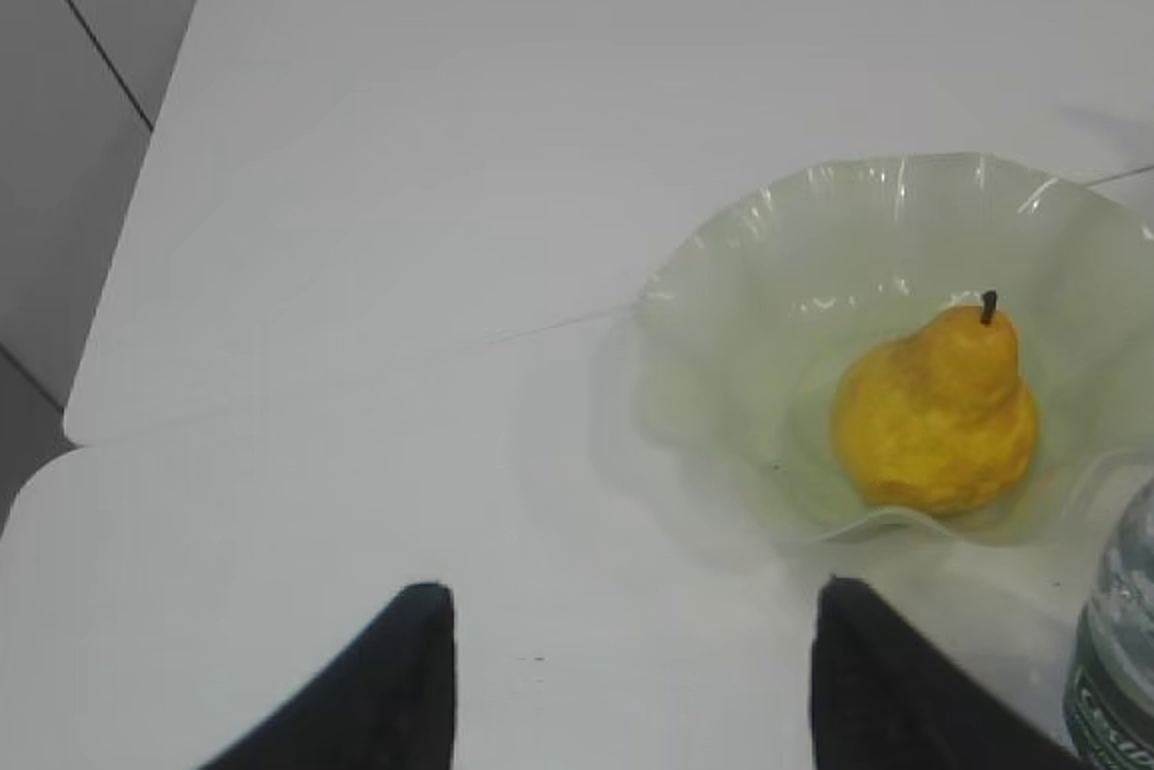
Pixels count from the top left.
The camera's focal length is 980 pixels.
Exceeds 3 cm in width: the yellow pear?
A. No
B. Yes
B
